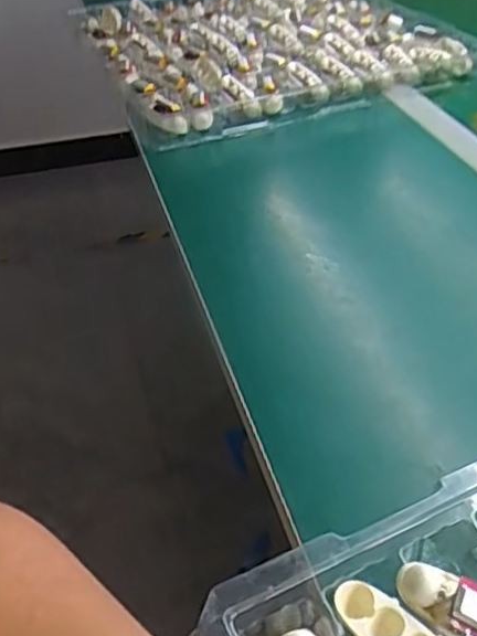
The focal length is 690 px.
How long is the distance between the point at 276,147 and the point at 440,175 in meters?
0.169

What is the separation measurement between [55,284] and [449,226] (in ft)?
3.854

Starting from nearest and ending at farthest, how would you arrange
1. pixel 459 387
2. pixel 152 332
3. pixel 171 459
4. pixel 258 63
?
pixel 459 387 → pixel 258 63 → pixel 171 459 → pixel 152 332

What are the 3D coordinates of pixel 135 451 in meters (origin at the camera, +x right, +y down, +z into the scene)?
(-0.187, 0.241, 1.254)

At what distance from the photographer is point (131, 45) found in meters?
0.843

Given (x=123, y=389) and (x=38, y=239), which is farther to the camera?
(x=38, y=239)

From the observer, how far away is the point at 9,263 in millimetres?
1615

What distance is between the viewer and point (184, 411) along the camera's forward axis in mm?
1236

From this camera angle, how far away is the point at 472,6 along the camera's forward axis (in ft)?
3.994

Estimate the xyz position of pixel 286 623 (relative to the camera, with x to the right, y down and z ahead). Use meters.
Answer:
(0.021, 0.137, 0.318)

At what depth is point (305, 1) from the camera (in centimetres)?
94.8

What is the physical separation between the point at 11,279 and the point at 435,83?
1139mm

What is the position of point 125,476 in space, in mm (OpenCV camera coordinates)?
(-203, 283, 1241)

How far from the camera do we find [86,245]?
1639mm

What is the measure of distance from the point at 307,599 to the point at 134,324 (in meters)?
1.154

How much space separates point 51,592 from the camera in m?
0.261

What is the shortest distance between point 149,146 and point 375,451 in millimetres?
420

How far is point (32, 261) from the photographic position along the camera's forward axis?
5.335 ft

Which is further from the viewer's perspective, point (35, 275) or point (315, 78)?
point (35, 275)

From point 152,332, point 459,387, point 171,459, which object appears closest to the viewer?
point 459,387

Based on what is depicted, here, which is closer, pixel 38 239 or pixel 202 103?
pixel 202 103

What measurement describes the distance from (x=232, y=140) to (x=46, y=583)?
542mm

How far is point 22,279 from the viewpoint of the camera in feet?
5.292
